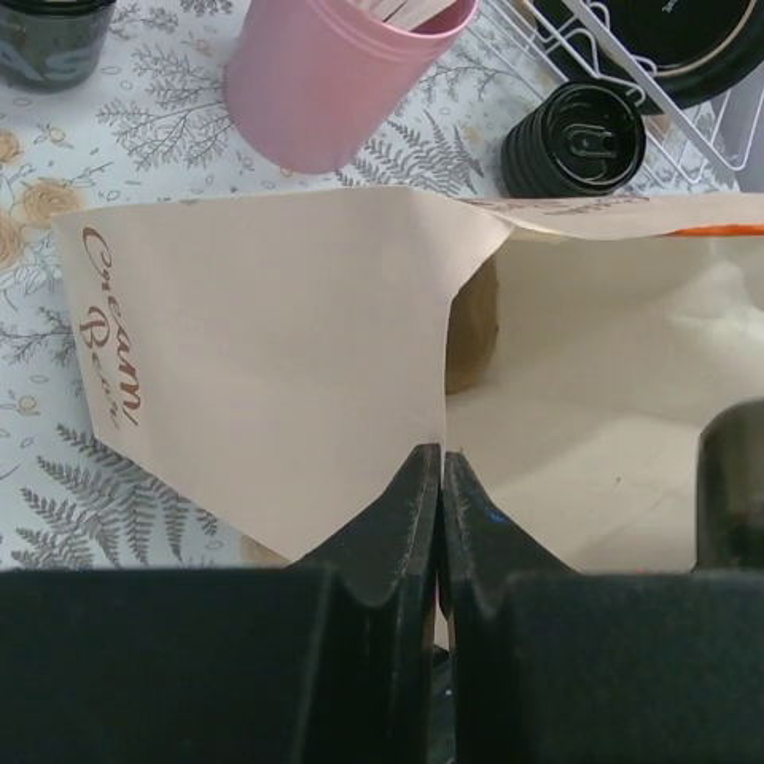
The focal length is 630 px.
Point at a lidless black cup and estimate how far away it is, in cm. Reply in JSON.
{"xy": [580, 147], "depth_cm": 49.0}
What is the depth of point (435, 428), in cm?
14.8
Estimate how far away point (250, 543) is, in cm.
38.5
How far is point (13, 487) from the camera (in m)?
0.327
